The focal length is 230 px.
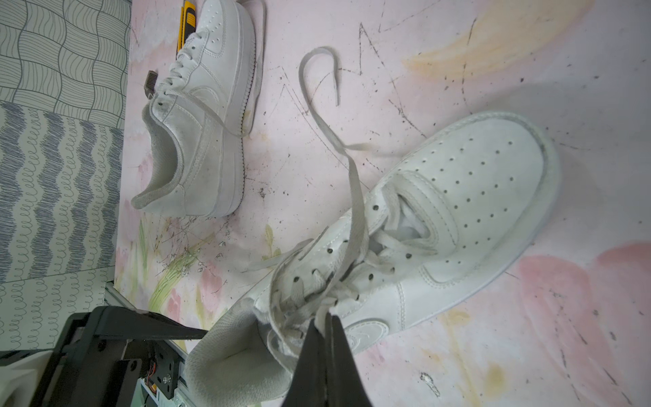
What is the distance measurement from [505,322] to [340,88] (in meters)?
0.237

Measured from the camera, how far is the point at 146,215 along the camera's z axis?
0.498m

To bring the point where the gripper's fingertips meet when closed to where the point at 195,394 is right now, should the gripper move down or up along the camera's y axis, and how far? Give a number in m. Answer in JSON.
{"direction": "down", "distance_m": 0.075}

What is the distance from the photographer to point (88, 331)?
0.179 meters

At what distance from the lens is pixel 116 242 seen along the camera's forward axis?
2.082 feet

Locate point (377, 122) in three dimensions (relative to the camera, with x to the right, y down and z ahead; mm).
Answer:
(53, -69, 220)

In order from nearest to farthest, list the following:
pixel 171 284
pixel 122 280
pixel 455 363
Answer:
pixel 455 363, pixel 171 284, pixel 122 280

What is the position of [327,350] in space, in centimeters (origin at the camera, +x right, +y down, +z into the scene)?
(0.2, 4.6, 7.4)

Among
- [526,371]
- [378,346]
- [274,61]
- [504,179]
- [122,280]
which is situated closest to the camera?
[504,179]

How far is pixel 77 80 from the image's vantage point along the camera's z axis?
54.7cm

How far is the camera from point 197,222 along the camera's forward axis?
1.267ft

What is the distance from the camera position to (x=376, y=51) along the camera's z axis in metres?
0.223

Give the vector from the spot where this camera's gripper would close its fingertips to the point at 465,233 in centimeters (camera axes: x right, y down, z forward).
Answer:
(8.4, -3.2, 4.0)

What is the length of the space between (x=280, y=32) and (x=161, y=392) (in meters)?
0.580

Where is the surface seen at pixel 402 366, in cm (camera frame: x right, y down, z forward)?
(7.1, 13.7, 19.9)

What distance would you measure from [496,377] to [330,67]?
29.5cm

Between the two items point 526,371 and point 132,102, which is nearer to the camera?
point 526,371

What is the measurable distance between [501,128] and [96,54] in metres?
0.859

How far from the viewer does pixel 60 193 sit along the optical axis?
1.762ft

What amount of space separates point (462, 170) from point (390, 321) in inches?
3.79

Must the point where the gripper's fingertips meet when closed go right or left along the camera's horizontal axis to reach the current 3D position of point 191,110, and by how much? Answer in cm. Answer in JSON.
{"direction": "left", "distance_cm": 15.0}

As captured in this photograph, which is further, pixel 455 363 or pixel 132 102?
pixel 132 102

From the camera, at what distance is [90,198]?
0.581 meters

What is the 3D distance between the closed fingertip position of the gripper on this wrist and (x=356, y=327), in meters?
0.052

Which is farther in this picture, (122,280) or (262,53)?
(122,280)

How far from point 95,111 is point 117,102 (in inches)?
2.20

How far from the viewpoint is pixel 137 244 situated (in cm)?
52.0
